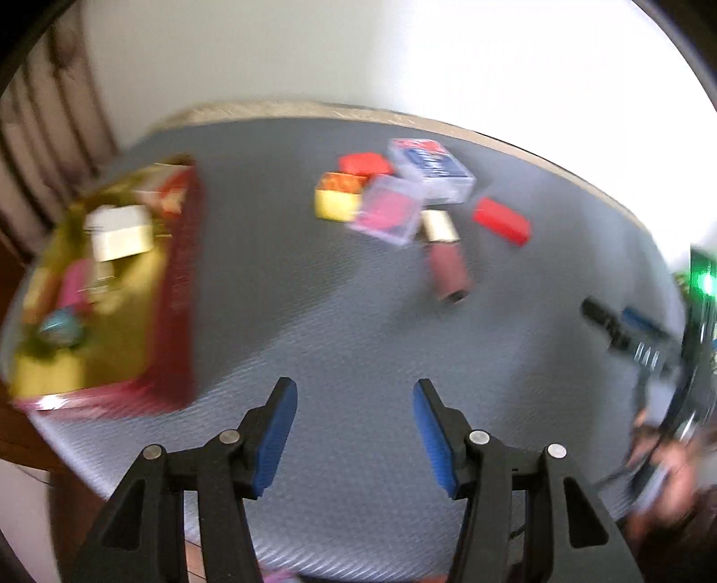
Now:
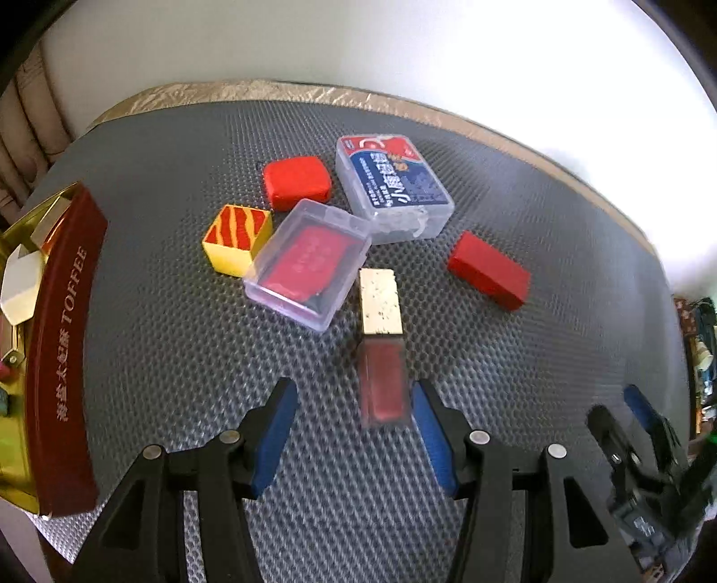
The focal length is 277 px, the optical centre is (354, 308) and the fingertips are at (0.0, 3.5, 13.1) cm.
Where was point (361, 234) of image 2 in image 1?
[416, 196]
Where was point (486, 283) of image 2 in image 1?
[501, 227]
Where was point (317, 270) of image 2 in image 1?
[393, 213]
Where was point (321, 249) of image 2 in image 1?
[393, 203]
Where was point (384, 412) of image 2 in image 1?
[453, 281]
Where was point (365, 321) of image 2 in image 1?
[431, 235]
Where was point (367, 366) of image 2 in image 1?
[437, 258]
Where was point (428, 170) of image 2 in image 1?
[454, 160]
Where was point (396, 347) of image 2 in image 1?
[455, 248]
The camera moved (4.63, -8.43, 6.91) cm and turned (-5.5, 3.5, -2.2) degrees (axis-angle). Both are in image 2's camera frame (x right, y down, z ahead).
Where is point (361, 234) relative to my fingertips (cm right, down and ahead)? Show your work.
In image 1: (416, 196)
Lens distortion: too large to triangulate
Estimated depth ~ 16.5 cm
Right of the camera ~ 0.5 cm
Down from the camera ~ -4.6 cm
From the fingertips = (right, down, depth) - fingertips = (0.5, -4.6, 16.5) - (0.0, 3.5, 13.1) = (0.5, -8.1, 3.4) cm
Between the fingers? no
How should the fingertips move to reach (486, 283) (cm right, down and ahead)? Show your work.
In image 1: (501, 227)
Lens distortion: too large to triangulate
Estimated depth ~ 17.6 cm
Right of the camera ~ 9.2 cm
Down from the camera ~ -1.8 cm
From the fingertips = (right, down, depth) - fingertips = (9.2, -1.8, 17.6) - (0.0, 3.5, 13.1) = (9.2, -5.3, 4.5) cm
Between the fingers? no
